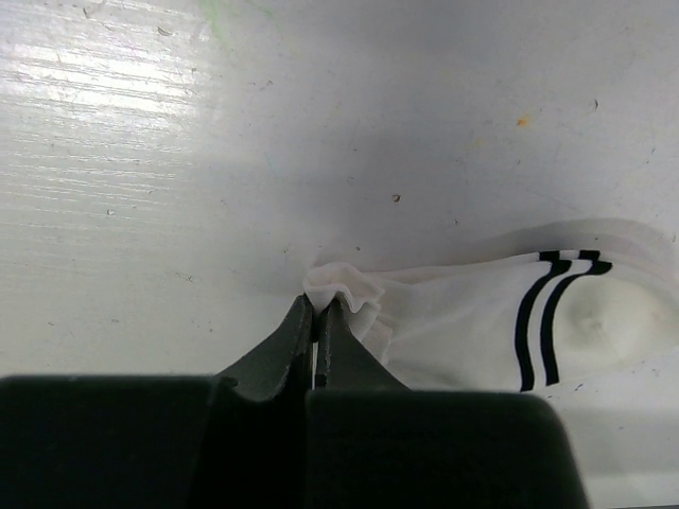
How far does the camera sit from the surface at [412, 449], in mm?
~30 millimeters
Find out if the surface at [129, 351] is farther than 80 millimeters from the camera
yes
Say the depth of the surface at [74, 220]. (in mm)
~125 millimeters
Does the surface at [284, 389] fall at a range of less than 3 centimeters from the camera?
no
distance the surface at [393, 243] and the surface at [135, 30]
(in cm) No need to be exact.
~10 centimeters
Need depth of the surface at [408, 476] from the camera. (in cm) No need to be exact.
~3 centimeters
